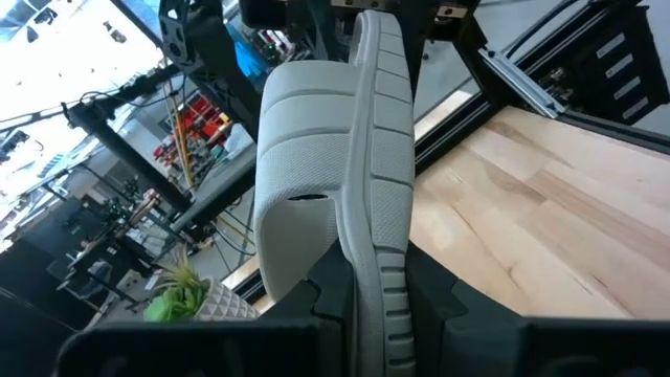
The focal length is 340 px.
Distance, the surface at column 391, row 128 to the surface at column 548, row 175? 382 millimeters.
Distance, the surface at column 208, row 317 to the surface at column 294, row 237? 426 millimeters.
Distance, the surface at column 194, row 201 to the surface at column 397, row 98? 1026 millimeters.
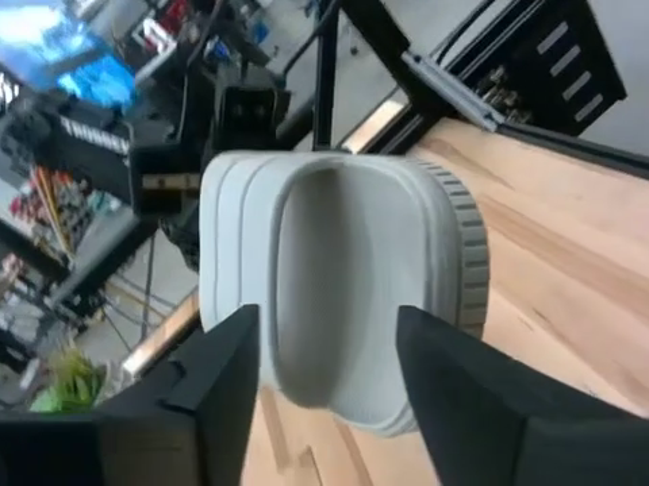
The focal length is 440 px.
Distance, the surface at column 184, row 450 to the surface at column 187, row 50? 387 millimeters.
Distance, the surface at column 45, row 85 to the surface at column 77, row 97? 403 millimeters.
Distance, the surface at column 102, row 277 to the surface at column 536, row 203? 879 millimeters.
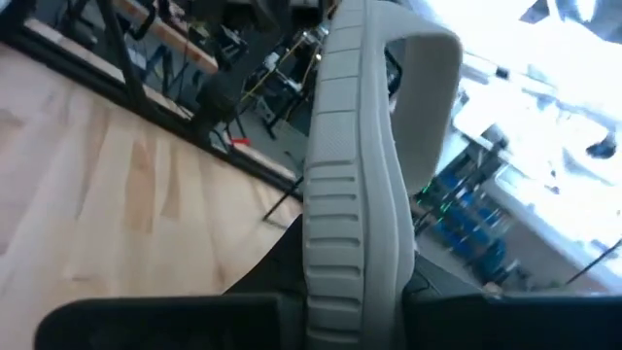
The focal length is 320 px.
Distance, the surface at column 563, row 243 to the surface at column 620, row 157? 1257 millimeters.
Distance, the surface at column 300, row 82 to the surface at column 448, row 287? 5279 millimeters.
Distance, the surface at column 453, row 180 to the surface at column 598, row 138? 1814 millimeters.
